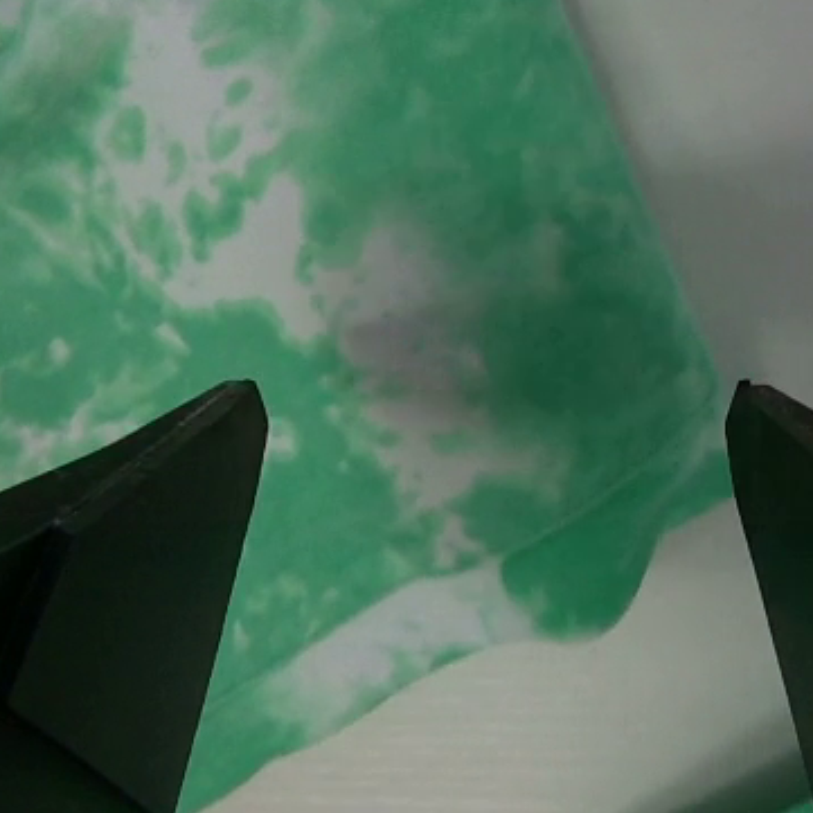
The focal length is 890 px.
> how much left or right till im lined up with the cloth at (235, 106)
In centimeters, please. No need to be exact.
left by 5 cm
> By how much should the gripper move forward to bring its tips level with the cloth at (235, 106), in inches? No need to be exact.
approximately 3 in
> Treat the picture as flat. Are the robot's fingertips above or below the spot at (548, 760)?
above
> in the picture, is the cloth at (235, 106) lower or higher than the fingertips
higher
